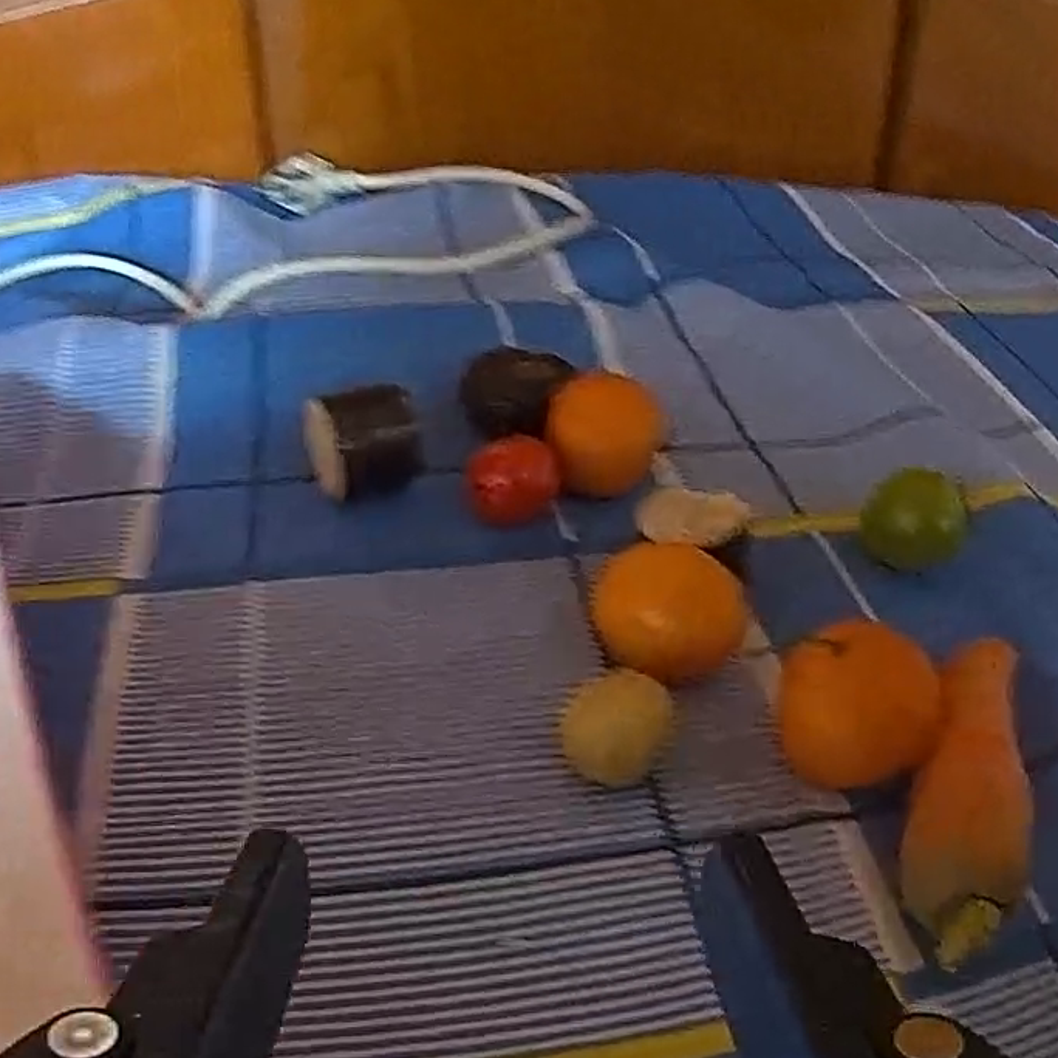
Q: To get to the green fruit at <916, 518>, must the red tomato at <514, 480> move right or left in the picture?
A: Right.
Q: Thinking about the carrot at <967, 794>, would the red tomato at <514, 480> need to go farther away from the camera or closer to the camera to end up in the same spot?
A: Closer.
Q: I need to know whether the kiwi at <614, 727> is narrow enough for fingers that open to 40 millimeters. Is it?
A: Yes.
